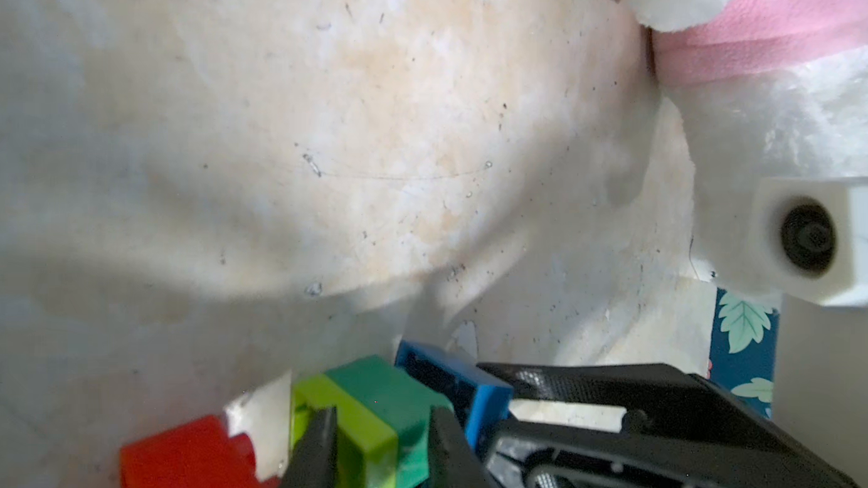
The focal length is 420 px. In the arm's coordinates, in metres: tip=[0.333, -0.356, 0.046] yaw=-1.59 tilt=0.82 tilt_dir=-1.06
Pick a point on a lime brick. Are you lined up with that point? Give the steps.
Lime brick: at (360, 436)
Where the gripper would land, going straight down: (388, 428)
Offset right in the image ≈ -0.007 m
Offset up in the image ≈ 0.001 m
Image right, in the arm's axes = (cos(yaw), sin(yaw)) = (cos(-1.59), sin(-1.59)) = (-0.019, -1.000)
Image up, in the arm's axes = (-sin(yaw), cos(yaw)) = (1.000, -0.019)
Move = offset right × image right + offset up × image up = -0.007 × (-0.019, -1.000) + 0.001 × (1.000, -0.019) = (0.001, 0.007) m
New position = tip + move = (0.333, -0.356) + (0.001, 0.007) = (0.334, -0.349) m
Length of the move = √(0.001² + 0.007²) = 0.007 m
Lined up (within 0.02 m)? 0.007 < 0.02, so yes
